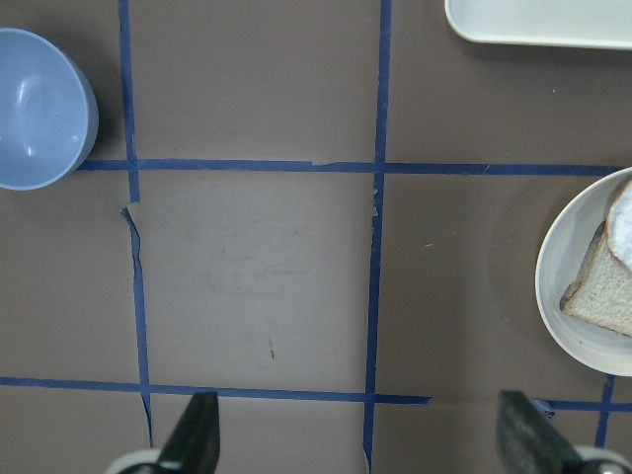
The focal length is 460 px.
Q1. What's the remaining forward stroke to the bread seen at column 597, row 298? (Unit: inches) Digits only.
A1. 10.6

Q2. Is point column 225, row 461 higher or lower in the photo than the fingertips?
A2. lower

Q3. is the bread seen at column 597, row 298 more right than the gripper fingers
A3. yep

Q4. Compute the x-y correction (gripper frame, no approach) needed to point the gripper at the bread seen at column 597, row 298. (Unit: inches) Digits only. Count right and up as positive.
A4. 9.7, -1.1

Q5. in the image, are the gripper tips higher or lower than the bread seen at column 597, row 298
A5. lower

